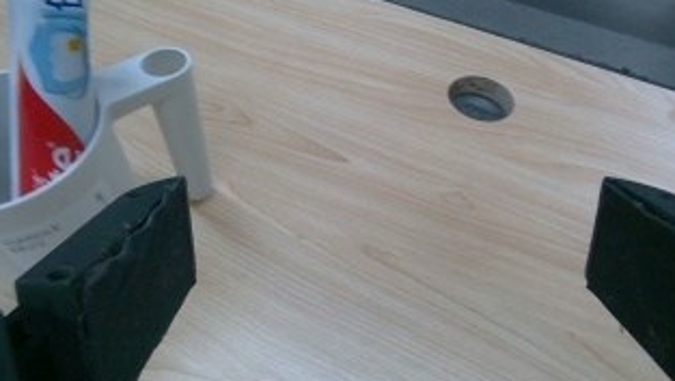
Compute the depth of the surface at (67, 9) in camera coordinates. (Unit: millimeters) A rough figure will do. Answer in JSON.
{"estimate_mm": 146}
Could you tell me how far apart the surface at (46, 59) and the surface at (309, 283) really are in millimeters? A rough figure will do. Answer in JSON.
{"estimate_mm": 157}
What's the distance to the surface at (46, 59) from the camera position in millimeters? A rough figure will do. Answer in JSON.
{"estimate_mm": 150}
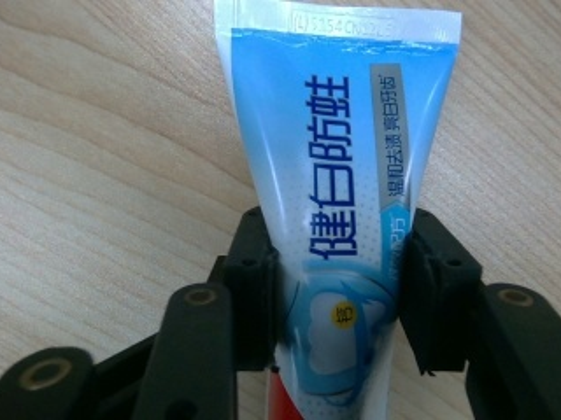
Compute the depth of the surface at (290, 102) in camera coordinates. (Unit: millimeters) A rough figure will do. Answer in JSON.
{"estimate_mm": 78}
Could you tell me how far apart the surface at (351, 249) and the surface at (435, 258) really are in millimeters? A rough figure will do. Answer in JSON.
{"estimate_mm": 16}
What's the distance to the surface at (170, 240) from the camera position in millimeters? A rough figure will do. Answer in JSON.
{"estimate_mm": 113}
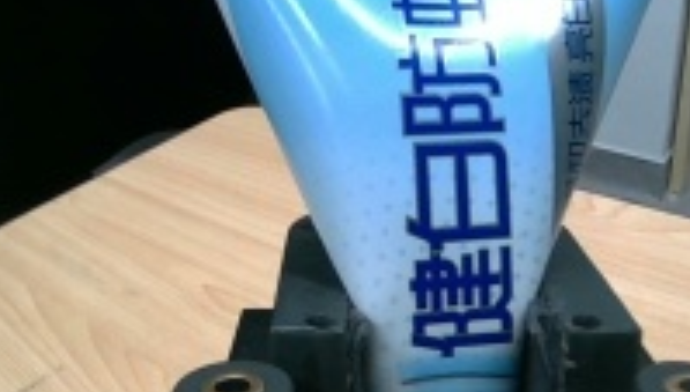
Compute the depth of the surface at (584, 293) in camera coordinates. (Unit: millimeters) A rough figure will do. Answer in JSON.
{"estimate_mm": 80}
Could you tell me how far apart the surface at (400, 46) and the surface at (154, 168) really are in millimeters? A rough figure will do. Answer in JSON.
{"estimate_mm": 468}
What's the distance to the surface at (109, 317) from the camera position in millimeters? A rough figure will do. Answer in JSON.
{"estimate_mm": 380}
